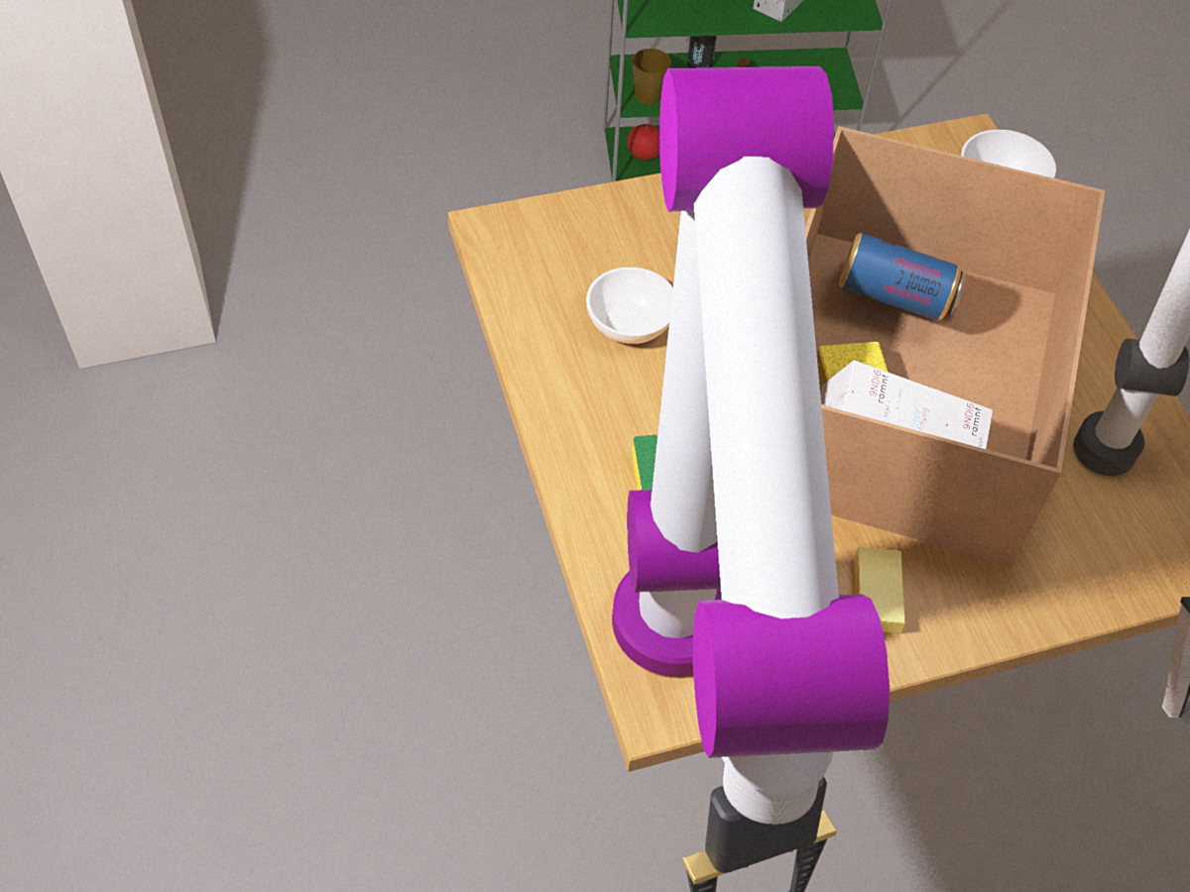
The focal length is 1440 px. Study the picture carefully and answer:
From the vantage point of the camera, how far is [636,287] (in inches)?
65.95

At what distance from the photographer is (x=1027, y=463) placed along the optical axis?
1.359 meters

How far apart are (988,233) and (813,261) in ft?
0.670

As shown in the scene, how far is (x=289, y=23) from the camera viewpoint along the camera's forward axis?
3.419 meters

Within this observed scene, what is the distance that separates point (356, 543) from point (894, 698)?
137.1 centimetres

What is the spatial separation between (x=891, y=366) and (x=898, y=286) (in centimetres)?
9.7

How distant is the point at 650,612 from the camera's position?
1.373m

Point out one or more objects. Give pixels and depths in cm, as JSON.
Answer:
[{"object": "box", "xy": [882, 584], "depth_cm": 144.6}]

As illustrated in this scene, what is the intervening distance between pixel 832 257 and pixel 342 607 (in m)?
1.177

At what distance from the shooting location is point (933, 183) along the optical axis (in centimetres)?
164.1

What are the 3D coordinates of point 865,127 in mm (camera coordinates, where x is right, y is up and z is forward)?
(617, 728, 3283)

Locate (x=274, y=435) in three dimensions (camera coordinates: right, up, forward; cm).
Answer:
(-60.6, 2.0, 271.6)

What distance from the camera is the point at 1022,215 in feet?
5.370

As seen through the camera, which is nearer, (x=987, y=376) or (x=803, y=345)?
(x=803, y=345)

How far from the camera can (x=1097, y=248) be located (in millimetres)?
3087

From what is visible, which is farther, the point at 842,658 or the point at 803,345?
the point at 803,345

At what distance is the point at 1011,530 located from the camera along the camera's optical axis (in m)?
1.445

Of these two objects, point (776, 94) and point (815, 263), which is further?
point (815, 263)
